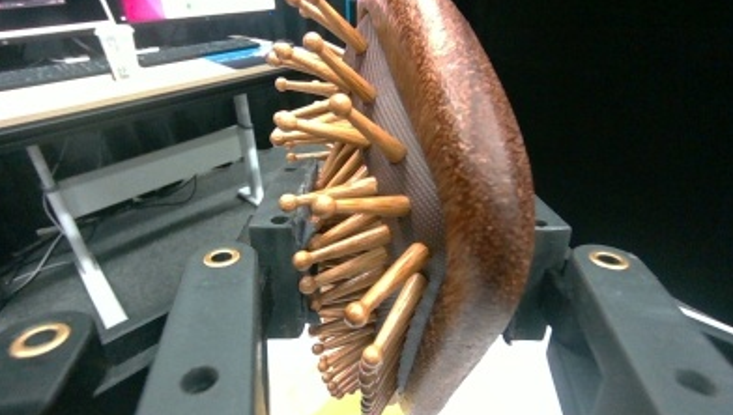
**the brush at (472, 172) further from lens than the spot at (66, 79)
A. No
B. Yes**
A. No

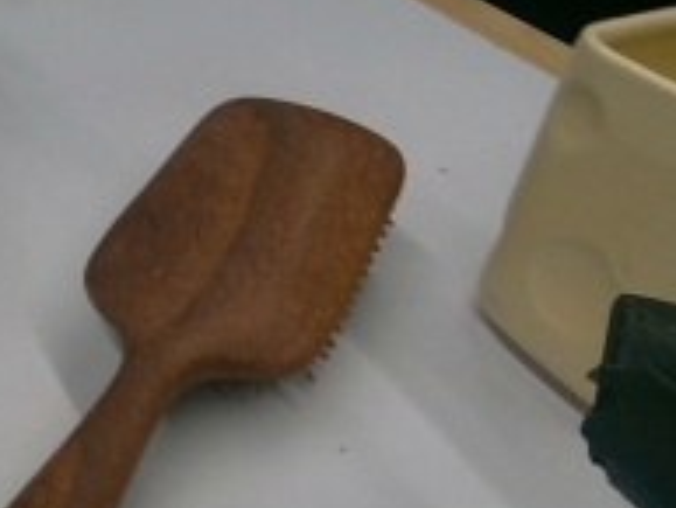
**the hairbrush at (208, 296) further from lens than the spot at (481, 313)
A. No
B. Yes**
A. No

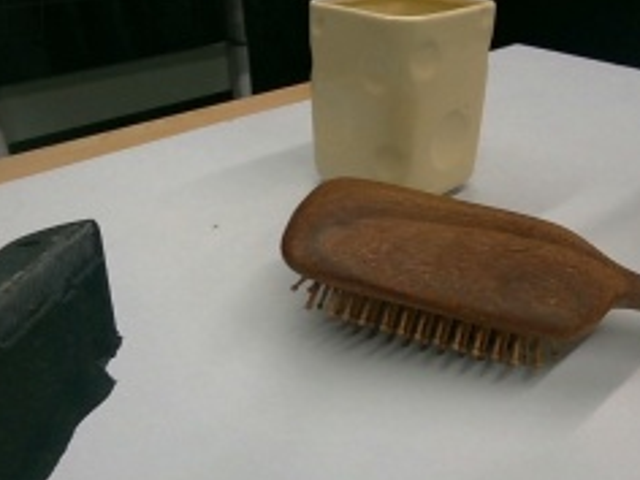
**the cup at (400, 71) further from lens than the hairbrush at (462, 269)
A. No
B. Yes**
B. Yes

